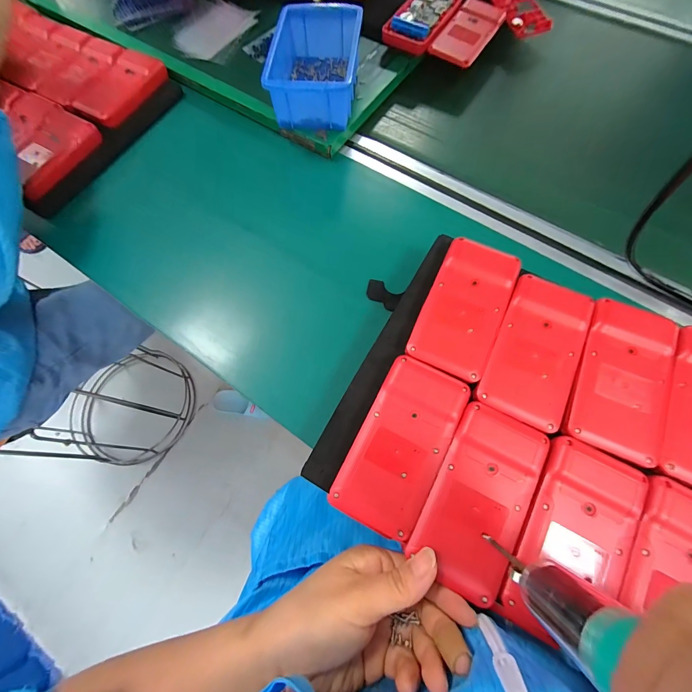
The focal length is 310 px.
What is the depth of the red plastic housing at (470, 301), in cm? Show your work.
Edge pixels: (489, 247), (441, 370)
Actual size ~ 10.9 cm
Size in pixels = sqrt((489 - 441)**2 + (370 - 247)**2) = 132 px
Distance from the camera = focal length * actual size / size in pixels = 310 * 10.9 / 132 = 25.6 cm
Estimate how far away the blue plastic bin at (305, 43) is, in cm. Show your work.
Edge pixels: (312, 3), (312, 130)
Actual size ~ 15.2 cm
Size in pixels = 130 - 3 = 127 px
Distance from the camera = focal length * actual size / size in pixels = 310 * 15.2 / 127 = 37.1 cm
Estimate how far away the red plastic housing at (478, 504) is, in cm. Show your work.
Edge pixels: (519, 422), (447, 587)
Actual size ~ 12.4 cm
Size in pixels = sqrt((519 - 447)**2 + (587 - 422)**2) = 180 px
Distance from the camera = focal length * actual size / size in pixels = 310 * 12.4 / 180 = 21.4 cm
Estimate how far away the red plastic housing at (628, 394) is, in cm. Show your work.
Edge pixels: (645, 311), (609, 453)
Actual size ~ 10.9 cm
Size in pixels = sqrt((645 - 609)**2 + (453 - 311)**2) = 146 px
Distance from the camera = focal length * actual size / size in pixels = 310 * 10.9 / 146 = 23.1 cm
